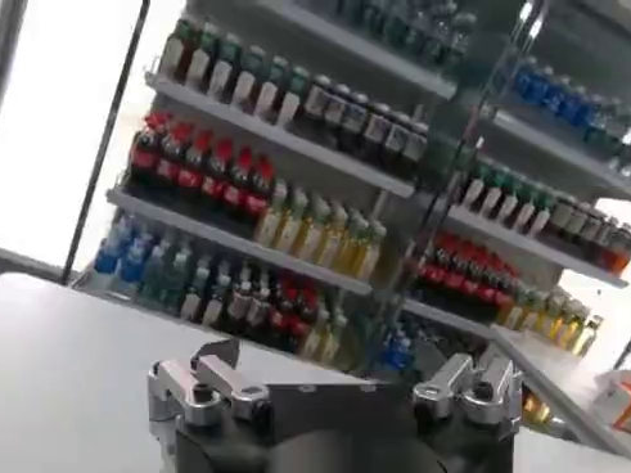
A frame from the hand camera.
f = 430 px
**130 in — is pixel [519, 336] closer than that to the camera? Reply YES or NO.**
YES

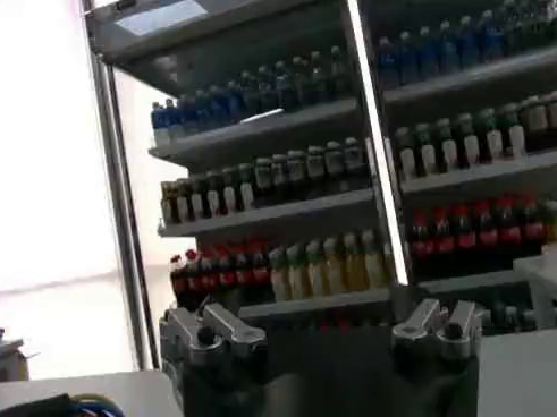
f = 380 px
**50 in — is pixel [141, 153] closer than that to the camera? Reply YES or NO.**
NO

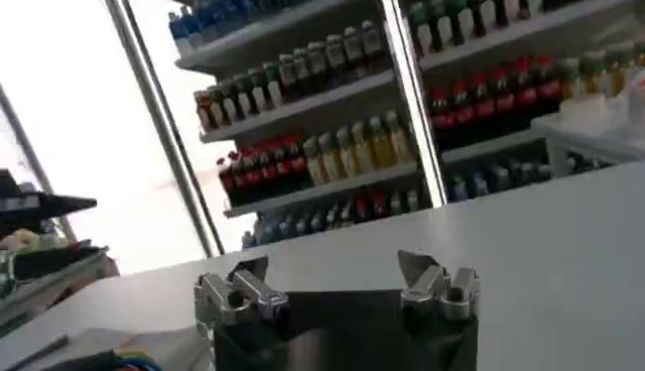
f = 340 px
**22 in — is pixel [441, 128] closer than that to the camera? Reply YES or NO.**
NO

